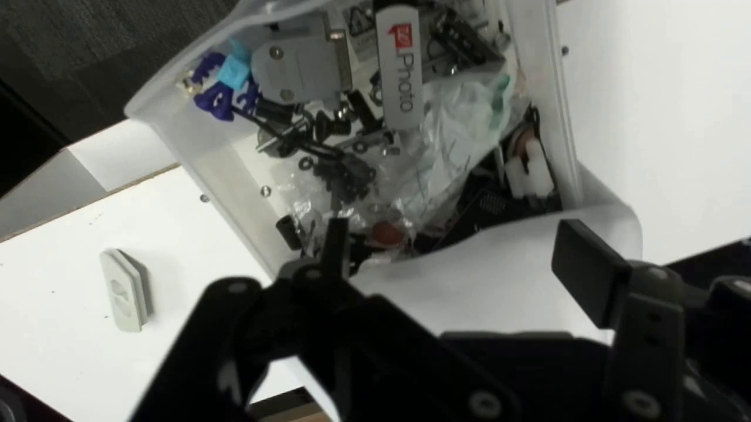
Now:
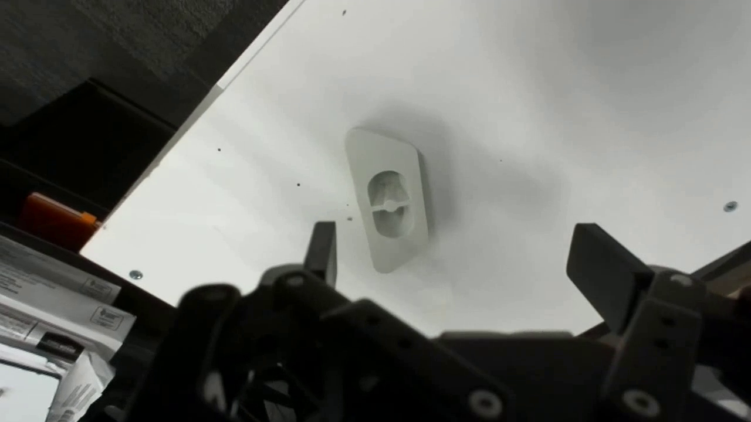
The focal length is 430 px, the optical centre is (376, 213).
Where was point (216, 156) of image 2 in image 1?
[1, 265]
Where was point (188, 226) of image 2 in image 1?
out of view
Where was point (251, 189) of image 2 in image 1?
[21, 286]
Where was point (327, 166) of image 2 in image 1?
[74, 286]
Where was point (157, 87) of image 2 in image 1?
[40, 83]
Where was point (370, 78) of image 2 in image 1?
[106, 253]
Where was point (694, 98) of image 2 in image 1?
hidden
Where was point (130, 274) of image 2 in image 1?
out of view
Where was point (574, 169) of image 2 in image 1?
hidden
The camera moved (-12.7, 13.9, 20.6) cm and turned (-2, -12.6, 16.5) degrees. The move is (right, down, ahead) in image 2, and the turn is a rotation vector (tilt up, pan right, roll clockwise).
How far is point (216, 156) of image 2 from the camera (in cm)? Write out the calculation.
In image 1: (1, 265)
Lens distortion: small
Corrected for the turn = (1, 265) rotated by (2, 12.6, -16.5) degrees = (166, 321)
Shift in y = 321 − 156 = 165 px
Pixels from centre = 321 − 213 = 108 px
Depth = (focal length × move down − pixels from centre × move ahead) / shift = (430 × 13.9 − 108 × 20.6) / 165 = (5977 − 2224.8) / 165 = 3752.2 / 165 = 22.7 cm
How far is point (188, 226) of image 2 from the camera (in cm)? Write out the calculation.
In image 1: out of view, so can't triangulate
Depth by eye ≈ 25.0 cm
